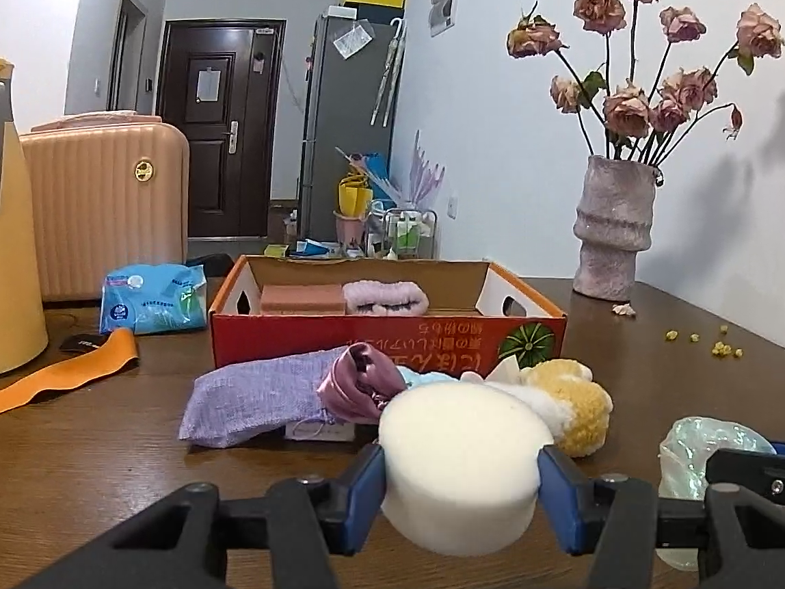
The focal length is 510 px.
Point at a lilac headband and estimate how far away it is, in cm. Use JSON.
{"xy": [385, 296], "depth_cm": 60.1}
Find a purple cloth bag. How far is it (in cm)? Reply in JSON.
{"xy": [256, 398], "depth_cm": 33.9}
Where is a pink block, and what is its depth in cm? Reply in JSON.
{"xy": [303, 299], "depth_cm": 56.5}
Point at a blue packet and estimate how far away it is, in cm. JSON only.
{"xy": [152, 299], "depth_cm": 48.7}
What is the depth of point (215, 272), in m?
1.195
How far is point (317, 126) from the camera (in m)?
2.859
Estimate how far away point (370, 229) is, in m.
2.460
